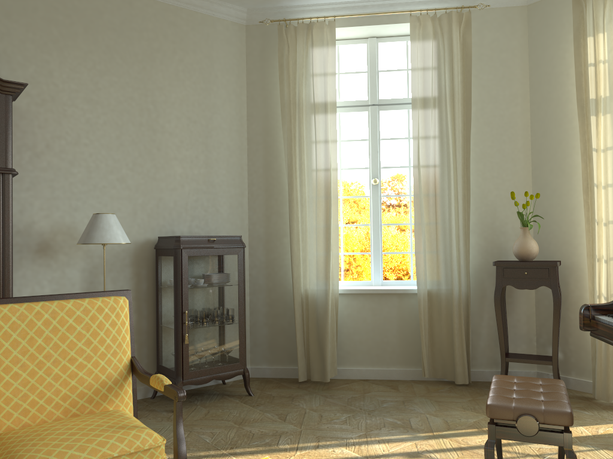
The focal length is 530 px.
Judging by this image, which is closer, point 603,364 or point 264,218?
point 603,364

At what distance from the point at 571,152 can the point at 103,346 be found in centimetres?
408

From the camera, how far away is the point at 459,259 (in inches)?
188

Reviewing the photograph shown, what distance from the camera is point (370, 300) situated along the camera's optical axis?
5.07 m

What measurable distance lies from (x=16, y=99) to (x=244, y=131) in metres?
2.00

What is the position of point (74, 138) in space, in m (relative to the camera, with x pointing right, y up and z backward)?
(-1.87, 0.73, -4.27)

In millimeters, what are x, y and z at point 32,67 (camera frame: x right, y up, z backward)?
(-2115, 1255, -4100)

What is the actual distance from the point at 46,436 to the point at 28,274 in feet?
7.67

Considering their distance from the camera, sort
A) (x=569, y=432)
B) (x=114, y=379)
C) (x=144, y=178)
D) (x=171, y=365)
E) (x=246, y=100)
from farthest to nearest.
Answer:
(x=246, y=100), (x=144, y=178), (x=171, y=365), (x=114, y=379), (x=569, y=432)

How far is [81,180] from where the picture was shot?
4298 mm

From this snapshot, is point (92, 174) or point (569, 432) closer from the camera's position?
point (569, 432)

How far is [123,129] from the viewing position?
451 centimetres

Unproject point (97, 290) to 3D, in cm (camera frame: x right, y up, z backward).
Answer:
(-171, -50, -434)

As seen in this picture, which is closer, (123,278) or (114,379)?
(114,379)

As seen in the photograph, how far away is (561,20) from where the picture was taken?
469 centimetres

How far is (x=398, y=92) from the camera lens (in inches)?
212

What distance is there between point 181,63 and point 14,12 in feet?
4.48

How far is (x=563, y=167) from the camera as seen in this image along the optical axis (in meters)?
4.68

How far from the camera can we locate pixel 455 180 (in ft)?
15.8

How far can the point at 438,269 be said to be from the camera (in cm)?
484

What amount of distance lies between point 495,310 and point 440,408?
1.00m

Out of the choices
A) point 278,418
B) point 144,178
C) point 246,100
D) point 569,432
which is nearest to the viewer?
point 569,432

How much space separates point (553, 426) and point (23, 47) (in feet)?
14.2
